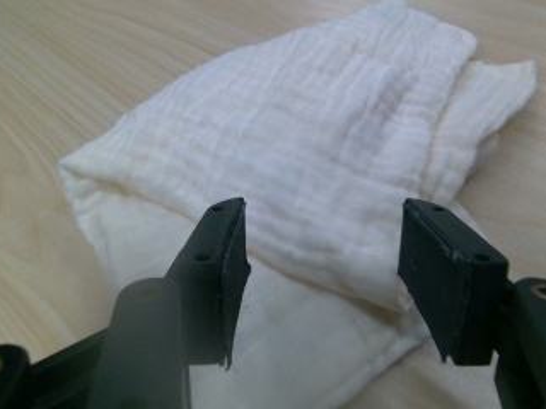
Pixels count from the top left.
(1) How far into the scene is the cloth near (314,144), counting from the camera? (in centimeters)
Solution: 12.8 cm.
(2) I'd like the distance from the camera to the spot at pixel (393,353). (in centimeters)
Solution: 11.7 cm.
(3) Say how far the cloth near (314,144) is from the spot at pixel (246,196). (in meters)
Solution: 0.030 m.
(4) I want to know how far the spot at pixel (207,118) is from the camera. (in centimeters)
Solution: 14.8 cm.
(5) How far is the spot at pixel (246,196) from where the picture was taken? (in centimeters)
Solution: 13.0 cm.
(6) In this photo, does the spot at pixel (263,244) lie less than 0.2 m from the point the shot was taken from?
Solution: Yes.
